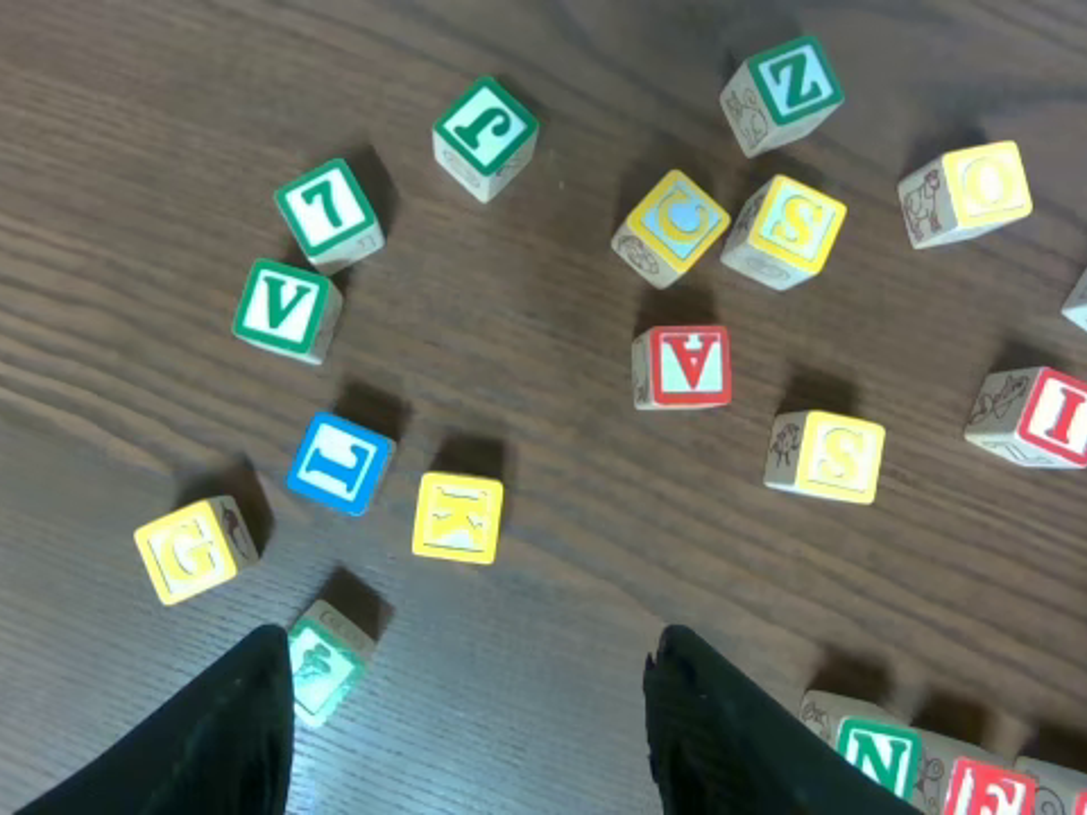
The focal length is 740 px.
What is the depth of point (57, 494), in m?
0.295
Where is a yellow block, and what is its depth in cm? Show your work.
Position in the image: (456, 517)
Edge pixels: (452, 560), (463, 475)
Size in pixels = sqrt((463 - 452)^2 + (560 - 475)^2) = 86 px
Real size ≈ 3.1 cm
Depth = focal length * real size / size in pixels = 740 * 3.1 / 86 = 26.7 cm
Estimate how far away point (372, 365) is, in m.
0.300
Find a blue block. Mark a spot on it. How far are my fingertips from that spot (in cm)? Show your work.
Where the fingertips would meet: at (457, 668), depth ≈ 9.5 cm
Blue block: at (340, 462), depth ≈ 26.6 cm
Ahead = object depth - fingertip depth = 26.6 - 9.5 = 17.1 cm
Right of the fingertips ≈ -4.4 cm
Down from the fingertips ≈ -1.4 cm
Distance = sqrt(ahead^2 + right^2 + down^2) = sqrt(17.1^2 + (-4.4)^2 + (-1.4)^2) = 17.7 cm
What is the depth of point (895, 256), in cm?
30.4
